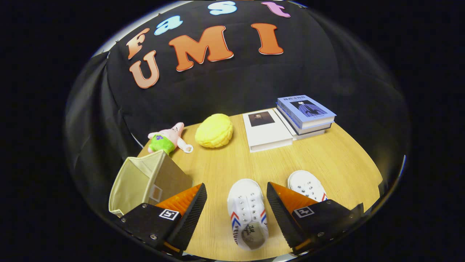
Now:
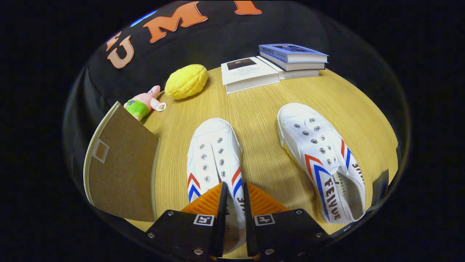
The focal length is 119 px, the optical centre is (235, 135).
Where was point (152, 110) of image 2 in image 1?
[178, 149]
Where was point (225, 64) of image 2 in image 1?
[247, 116]
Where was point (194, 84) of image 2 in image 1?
[224, 139]
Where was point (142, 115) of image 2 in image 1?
[169, 151]
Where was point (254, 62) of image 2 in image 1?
[272, 119]
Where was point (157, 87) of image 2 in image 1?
[182, 124]
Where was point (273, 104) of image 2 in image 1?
[285, 167]
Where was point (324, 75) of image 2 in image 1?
[329, 131]
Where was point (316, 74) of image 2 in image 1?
[322, 132]
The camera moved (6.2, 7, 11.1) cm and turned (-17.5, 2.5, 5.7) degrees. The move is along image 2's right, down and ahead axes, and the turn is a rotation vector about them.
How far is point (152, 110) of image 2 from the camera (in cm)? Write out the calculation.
In image 1: (178, 149)
Lens distortion: too large to triangulate
Depth ~ 45.3 cm
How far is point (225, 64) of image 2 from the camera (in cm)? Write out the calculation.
In image 1: (247, 116)
Lens distortion: too large to triangulate
Depth ~ 46.1 cm
